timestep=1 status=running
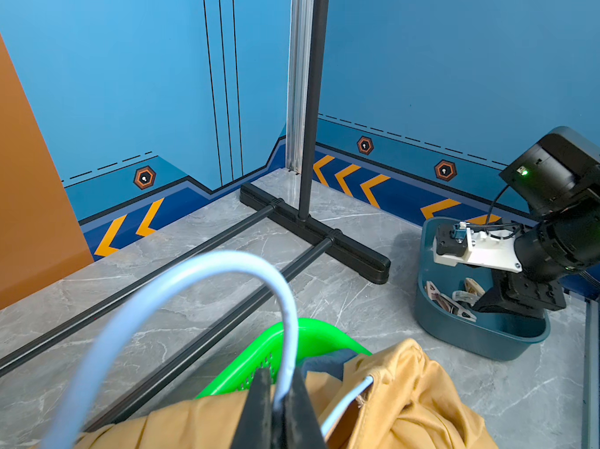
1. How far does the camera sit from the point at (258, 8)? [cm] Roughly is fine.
The depth of the point at (258, 8) is 64cm.
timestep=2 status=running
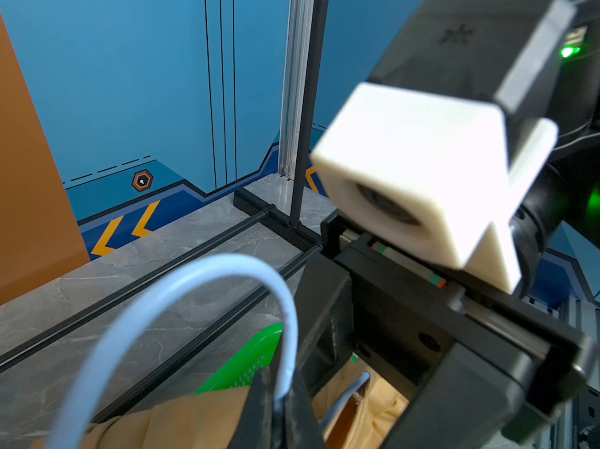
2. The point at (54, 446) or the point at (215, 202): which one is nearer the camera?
Looking at the point at (54, 446) and the point at (215, 202), the camera sits closer to the point at (54, 446).
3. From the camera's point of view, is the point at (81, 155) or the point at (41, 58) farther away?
Between the point at (81, 155) and the point at (41, 58), the one that lies farther from the camera is the point at (81, 155).
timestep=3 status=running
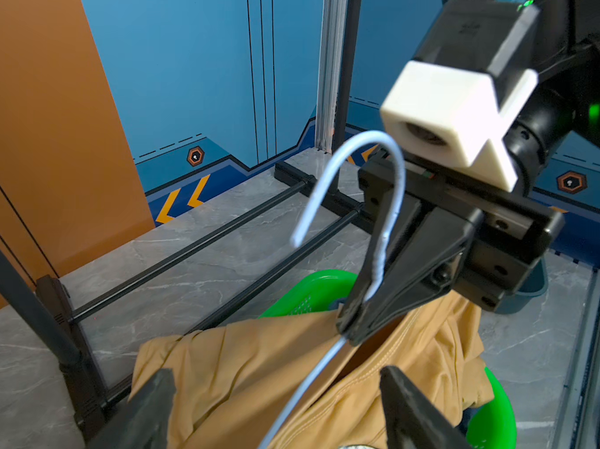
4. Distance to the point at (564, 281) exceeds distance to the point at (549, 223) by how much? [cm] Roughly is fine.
Measured from the camera, the point at (564, 281) sits behind the point at (549, 223) by 44cm.
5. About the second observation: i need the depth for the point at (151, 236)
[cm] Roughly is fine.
As far as I can tell, the point at (151, 236) is 63cm from the camera.
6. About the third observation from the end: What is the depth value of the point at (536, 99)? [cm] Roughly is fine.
Looking through the camera, the point at (536, 99) is about 54cm away.
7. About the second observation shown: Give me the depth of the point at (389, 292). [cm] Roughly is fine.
The photo places the point at (389, 292) at a depth of 12cm.
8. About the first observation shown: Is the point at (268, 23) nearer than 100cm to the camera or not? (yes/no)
yes
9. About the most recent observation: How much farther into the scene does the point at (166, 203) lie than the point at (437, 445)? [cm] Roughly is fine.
The additional distance from the camera to the point at (166, 203), beyond the point at (437, 445), is 59cm.
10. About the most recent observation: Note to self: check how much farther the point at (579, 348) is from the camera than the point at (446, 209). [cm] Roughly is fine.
Behind the point at (446, 209), at a greater camera distance, sits the point at (579, 348), by 33cm.
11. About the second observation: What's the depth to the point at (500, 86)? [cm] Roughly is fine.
The z-distance from the camera to the point at (500, 86) is 5cm.
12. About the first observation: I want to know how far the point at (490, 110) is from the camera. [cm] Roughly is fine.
The depth of the point at (490, 110) is 59cm.
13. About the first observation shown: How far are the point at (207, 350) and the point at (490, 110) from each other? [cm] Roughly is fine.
The estimated distance from the point at (490, 110) to the point at (207, 350) is 64cm.
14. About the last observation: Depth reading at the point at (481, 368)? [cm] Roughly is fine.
The photo places the point at (481, 368) at a depth of 34cm.
